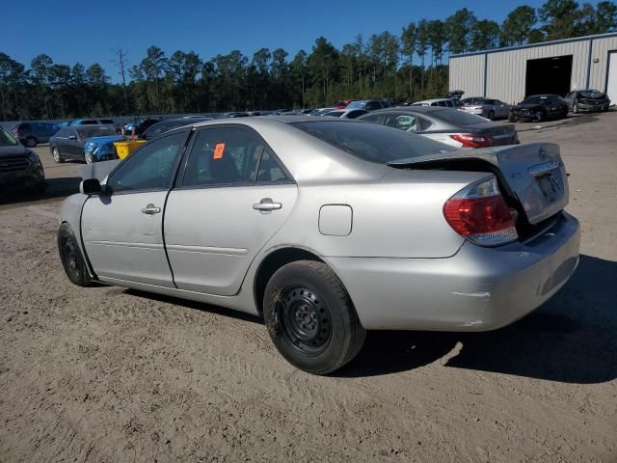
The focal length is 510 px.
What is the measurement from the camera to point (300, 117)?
3895 millimetres

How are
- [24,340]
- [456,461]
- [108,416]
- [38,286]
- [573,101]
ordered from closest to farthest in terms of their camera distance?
1. [456,461]
2. [108,416]
3. [24,340]
4. [38,286]
5. [573,101]

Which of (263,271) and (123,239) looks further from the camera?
(123,239)

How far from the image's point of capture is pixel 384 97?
71.6 m

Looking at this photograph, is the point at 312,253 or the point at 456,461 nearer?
the point at 456,461

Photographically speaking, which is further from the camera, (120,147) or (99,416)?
(120,147)

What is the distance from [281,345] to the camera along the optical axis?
10.8 feet

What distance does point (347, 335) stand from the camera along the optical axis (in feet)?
9.59

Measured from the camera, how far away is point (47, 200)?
11641mm

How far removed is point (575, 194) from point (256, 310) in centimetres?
665

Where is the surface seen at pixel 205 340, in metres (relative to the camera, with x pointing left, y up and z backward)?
(0.76, -0.80, -3.80)

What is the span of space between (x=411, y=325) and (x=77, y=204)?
3.47 meters

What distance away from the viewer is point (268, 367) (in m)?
3.33

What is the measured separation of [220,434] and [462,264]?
151cm

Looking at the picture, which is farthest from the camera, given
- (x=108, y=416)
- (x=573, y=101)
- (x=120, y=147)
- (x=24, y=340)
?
(x=573, y=101)

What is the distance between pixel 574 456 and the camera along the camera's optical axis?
2.35 meters

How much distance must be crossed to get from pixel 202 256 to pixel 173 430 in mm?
1248

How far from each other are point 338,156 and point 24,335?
2938 millimetres

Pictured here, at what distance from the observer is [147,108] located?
77.9 meters

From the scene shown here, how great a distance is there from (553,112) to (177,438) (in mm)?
32158

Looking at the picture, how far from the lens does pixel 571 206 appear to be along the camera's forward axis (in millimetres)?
7238

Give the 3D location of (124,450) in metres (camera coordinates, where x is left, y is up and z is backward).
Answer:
(0.92, -1.09, -2.56)

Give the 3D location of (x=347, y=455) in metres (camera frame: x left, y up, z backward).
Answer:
(-0.19, -1.07, -2.44)
